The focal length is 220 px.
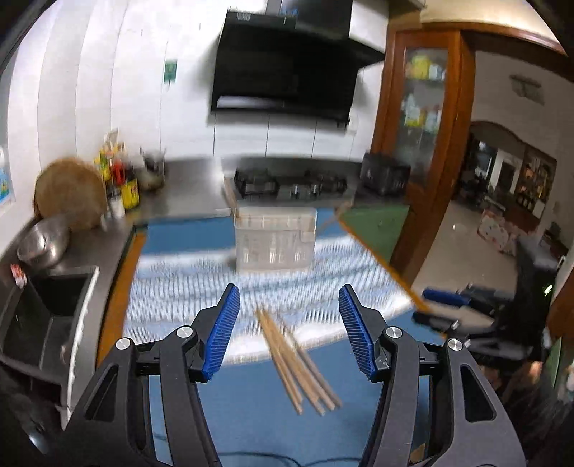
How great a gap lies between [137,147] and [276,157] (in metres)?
0.873

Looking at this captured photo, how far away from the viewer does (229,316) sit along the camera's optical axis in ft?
0.336

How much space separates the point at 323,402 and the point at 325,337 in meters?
0.143

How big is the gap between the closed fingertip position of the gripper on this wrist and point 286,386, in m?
0.284

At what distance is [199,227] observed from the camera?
68.3cm

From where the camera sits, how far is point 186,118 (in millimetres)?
1035

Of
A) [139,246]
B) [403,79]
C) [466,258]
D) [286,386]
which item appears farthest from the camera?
[466,258]

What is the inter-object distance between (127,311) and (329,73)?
4.871 ft

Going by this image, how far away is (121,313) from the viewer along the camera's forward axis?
0.361 meters

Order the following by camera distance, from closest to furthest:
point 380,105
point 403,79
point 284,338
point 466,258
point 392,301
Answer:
point 284,338
point 392,301
point 403,79
point 380,105
point 466,258

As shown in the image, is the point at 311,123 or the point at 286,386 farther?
the point at 311,123

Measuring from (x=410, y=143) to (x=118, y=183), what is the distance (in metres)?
1.748

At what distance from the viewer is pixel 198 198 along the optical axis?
96.7 cm

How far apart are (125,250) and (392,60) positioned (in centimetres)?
197.7

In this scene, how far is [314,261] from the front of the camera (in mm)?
608

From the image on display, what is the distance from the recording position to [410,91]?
3.857 feet

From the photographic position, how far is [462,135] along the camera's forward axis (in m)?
0.993

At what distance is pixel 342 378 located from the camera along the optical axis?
0.326 meters

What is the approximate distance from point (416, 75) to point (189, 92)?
1501 millimetres

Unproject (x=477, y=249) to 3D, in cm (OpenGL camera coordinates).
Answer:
(294.0, -26.4, -250.9)

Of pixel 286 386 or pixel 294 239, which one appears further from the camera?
pixel 294 239

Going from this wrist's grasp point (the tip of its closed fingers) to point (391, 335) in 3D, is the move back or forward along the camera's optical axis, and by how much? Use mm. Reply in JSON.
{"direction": "back", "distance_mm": 56}

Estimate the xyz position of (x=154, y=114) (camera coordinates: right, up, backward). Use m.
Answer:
(-0.756, 0.661, -0.945)

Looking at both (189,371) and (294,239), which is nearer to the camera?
(189,371)

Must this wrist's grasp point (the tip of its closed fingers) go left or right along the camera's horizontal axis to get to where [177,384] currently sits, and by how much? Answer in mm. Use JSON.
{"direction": "left", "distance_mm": 35}

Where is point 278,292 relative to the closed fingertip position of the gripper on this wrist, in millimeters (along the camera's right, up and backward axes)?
(-24, -103, -370)

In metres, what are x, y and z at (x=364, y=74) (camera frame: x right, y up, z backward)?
(0.549, 1.156, -1.245)
